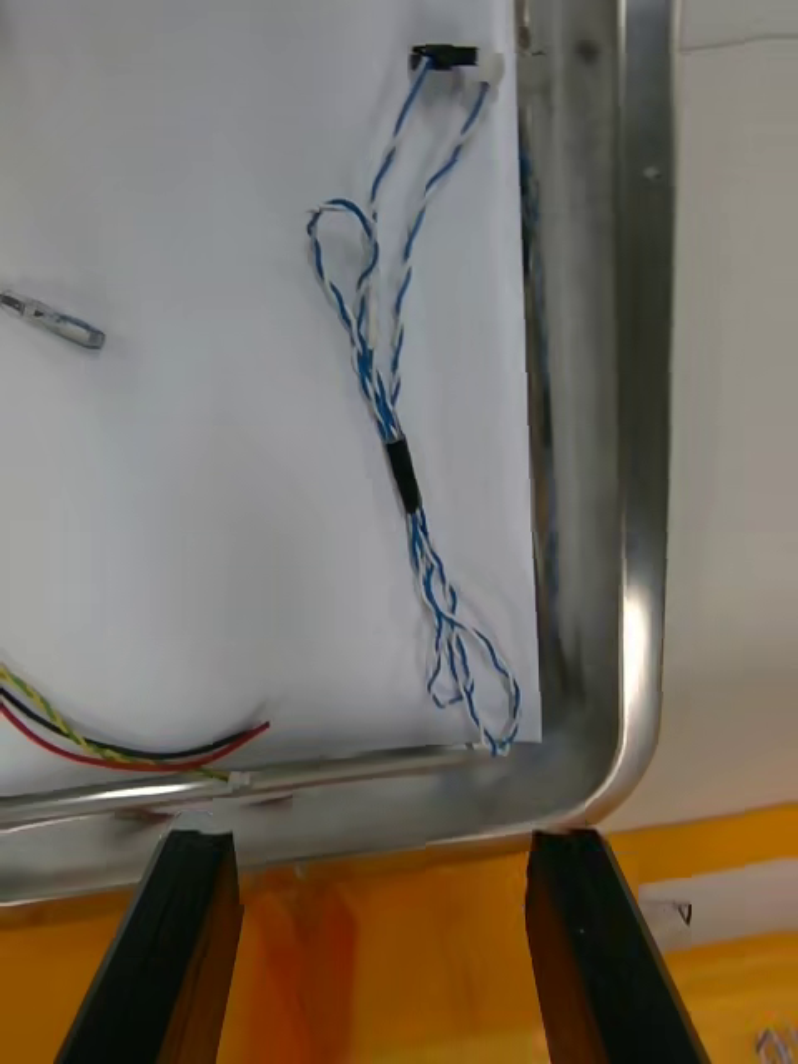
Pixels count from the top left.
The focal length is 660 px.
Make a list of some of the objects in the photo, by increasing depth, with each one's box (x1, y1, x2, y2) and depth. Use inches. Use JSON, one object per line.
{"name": "metal tray", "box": [0, 0, 673, 904], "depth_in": 4.8}
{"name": "small metal screwdriver", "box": [0, 291, 106, 351], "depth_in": 6.0}
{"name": "white paper sheet", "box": [0, 0, 540, 761], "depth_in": 6.8}
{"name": "blue white twisted cable", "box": [308, 60, 522, 755], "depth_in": 7.7}
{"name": "red black yellow wire", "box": [0, 663, 269, 780], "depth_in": 7.9}

